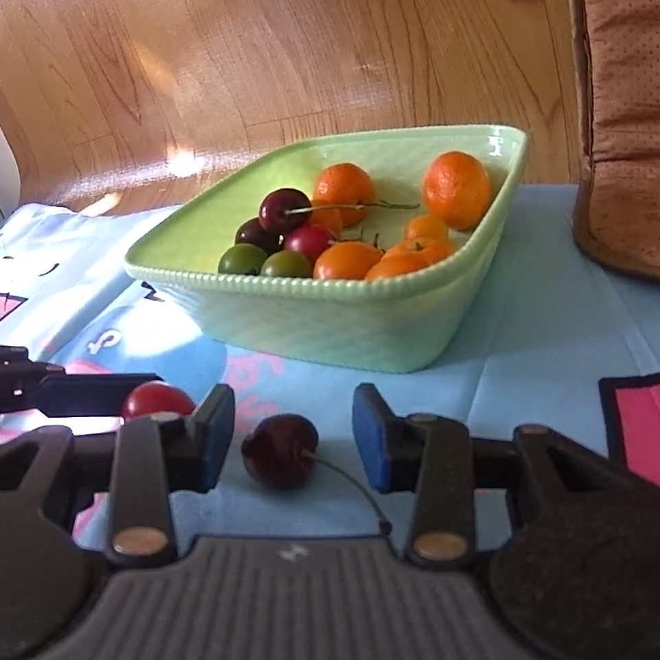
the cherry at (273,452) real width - 2.1 centimetres.
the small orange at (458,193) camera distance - 25.2 centimetres.
